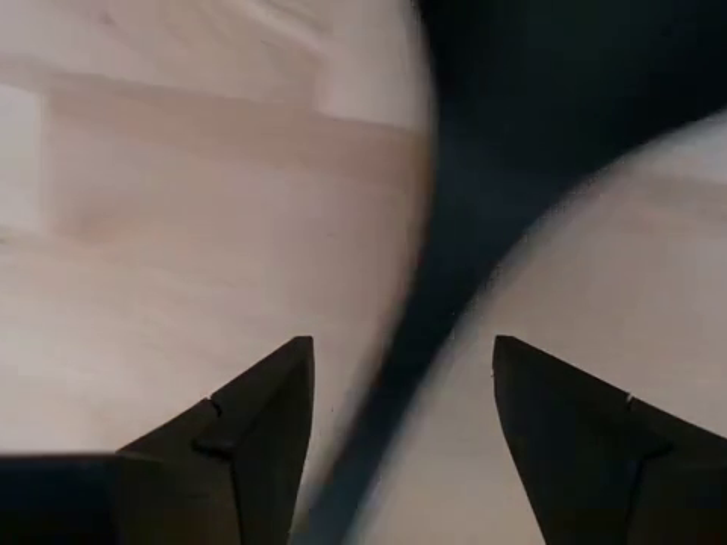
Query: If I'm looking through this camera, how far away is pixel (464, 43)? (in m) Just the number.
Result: 0.116
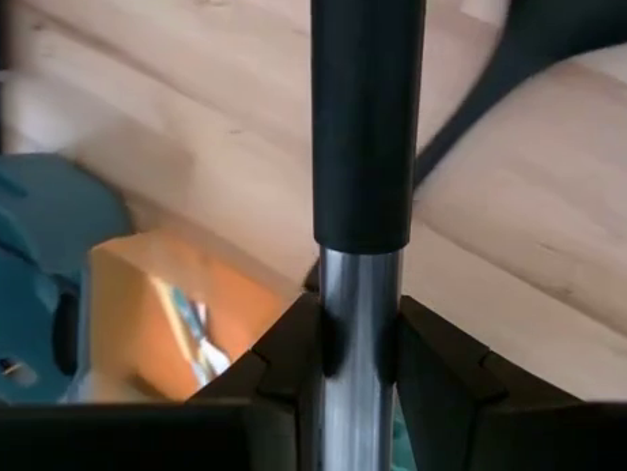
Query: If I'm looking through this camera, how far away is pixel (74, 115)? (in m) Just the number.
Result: 0.458
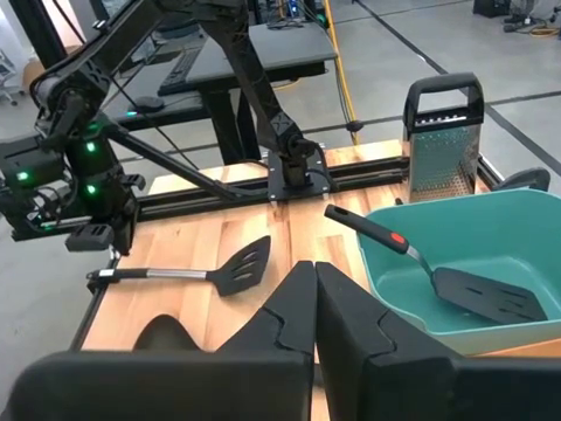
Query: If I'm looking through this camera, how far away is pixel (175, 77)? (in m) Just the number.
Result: 1.321
